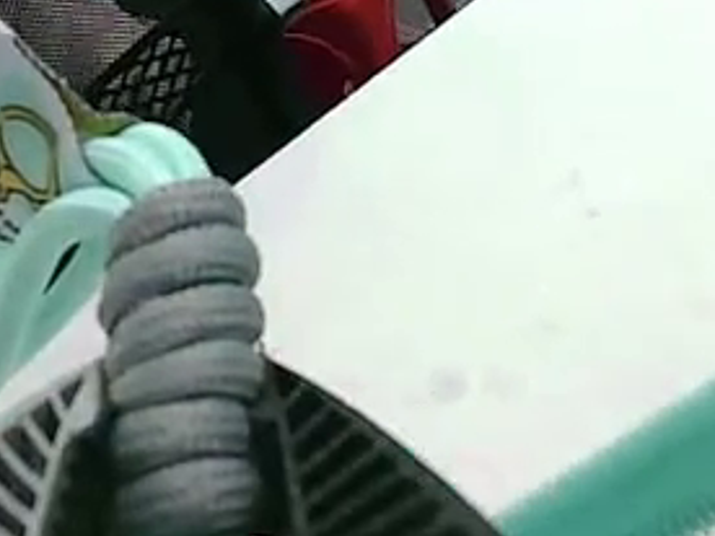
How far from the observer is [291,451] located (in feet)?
0.359

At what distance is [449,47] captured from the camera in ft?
2.018

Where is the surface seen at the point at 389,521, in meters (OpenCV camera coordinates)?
(0.002, 0.021, 0.101)

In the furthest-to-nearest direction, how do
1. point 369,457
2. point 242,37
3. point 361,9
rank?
point 361,9 > point 242,37 > point 369,457

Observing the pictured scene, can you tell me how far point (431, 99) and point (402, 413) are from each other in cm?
19.5

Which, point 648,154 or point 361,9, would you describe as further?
point 361,9

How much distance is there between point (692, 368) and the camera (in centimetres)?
42.4

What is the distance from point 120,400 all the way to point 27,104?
4.8cm

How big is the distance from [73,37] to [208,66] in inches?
4.58

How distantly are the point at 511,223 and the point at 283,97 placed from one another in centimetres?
47.7

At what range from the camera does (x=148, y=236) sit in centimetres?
12.2

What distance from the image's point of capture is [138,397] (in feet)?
0.377

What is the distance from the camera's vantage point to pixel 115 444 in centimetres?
11.5

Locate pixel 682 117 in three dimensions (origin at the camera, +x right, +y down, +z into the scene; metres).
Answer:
(0.137, -0.065, 0.517)

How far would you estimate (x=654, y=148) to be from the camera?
1.671 ft

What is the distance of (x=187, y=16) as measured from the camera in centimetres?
86.1

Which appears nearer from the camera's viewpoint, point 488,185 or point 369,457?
point 369,457
